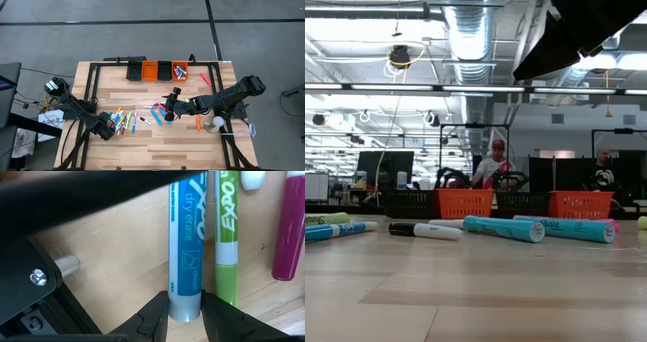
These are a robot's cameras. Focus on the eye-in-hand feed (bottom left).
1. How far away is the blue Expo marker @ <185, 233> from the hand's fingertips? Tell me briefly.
The distance from the fingertips to the blue Expo marker @ <185, 233> is 1.7 in.
